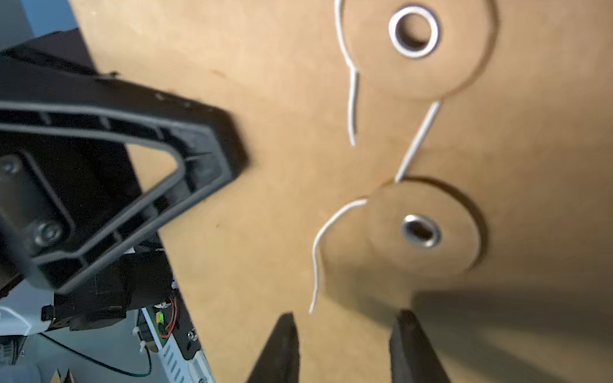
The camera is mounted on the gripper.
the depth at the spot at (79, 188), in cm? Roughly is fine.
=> 12 cm
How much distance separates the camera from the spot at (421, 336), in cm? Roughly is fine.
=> 9 cm
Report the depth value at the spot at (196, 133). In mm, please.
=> 93 mm
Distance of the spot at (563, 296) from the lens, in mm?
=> 79 mm
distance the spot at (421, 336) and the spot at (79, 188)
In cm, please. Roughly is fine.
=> 10 cm
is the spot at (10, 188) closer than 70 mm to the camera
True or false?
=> false
